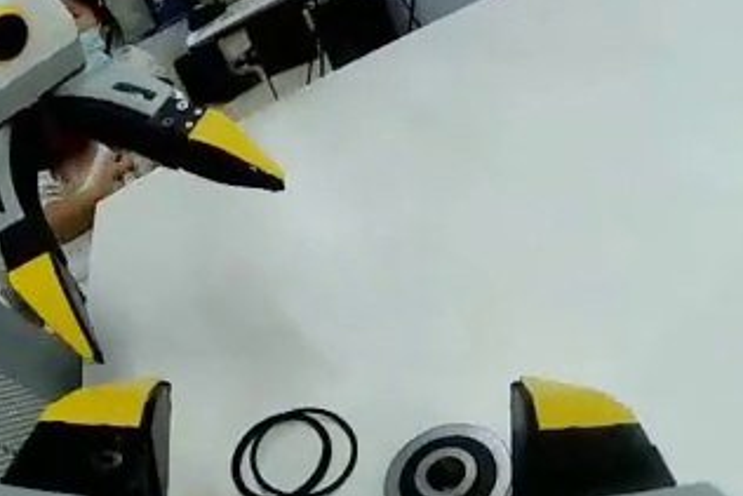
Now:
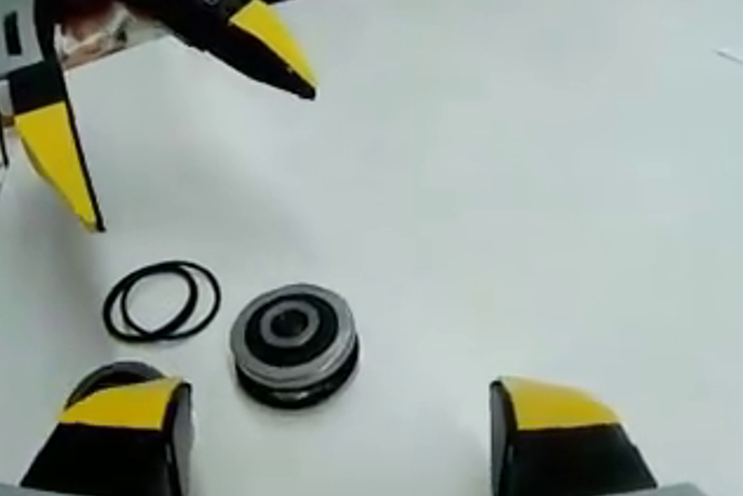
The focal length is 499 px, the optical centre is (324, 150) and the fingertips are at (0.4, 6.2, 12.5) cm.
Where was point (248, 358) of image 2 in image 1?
out of view
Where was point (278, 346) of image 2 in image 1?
out of view
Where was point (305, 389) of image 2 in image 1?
out of view
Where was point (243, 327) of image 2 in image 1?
[396, 480]
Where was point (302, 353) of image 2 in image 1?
out of view
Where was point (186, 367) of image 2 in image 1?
out of view
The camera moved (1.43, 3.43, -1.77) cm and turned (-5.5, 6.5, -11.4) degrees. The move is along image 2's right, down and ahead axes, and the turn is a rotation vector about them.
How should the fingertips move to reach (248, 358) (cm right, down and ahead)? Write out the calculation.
In image 1: out of view, so can't triangulate
Depth by eye ≈ 14.9 cm
Right of the camera ≈ -2.4 cm
Down from the camera ≈ 6.7 cm
From the fingertips = (right, down, depth) − fingertips = (-2.4, 6.7, 14.9) − (0.4, 6.2, 12.5) = (-2.8, 0.5, 2.4) cm
Would the fingertips close on that exact spot? no
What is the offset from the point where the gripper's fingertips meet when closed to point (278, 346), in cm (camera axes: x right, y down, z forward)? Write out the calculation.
In image 1: out of view, so can't triangulate
Depth by eye ≈ 15.0 cm
Right of the camera ≈ -1.5 cm
Down from the camera ≈ 6.3 cm
From the fingertips = (right, down, depth) − fingertips = (-1.5, 6.3, 15.0) − (0.4, 6.2, 12.5) = (-1.9, 0.1, 2.5) cm
Would the fingertips close on that exact spot? no
